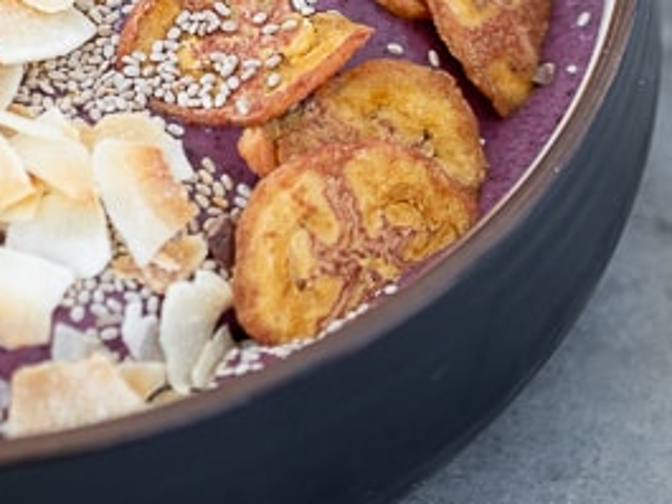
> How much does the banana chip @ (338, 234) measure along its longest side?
2.6cm.
